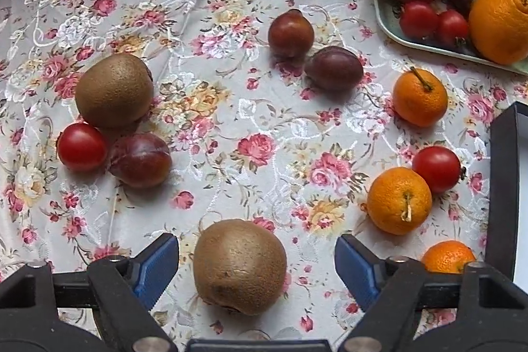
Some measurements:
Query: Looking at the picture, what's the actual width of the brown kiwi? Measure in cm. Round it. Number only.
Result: 5
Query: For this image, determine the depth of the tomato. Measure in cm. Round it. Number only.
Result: 22
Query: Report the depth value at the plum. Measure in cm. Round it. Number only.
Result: 21
